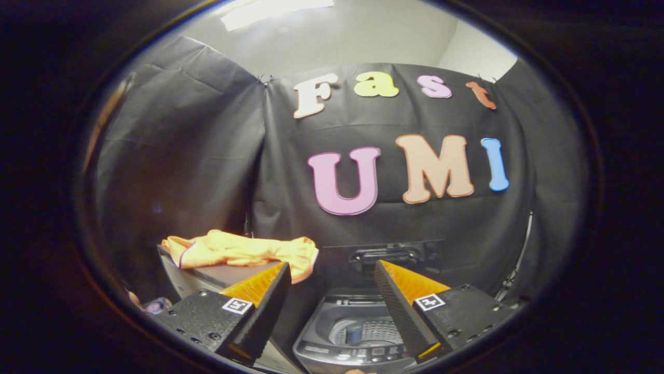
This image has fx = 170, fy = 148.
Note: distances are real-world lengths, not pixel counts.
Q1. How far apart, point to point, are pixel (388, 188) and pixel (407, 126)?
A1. Best guess: 33.1 centimeters.

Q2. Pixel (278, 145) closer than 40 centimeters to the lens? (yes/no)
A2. no

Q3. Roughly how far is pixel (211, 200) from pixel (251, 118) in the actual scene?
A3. About 56.2 centimeters apart.

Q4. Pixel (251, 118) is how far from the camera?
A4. Pixel (251, 118) sits about 78.2 centimeters away.

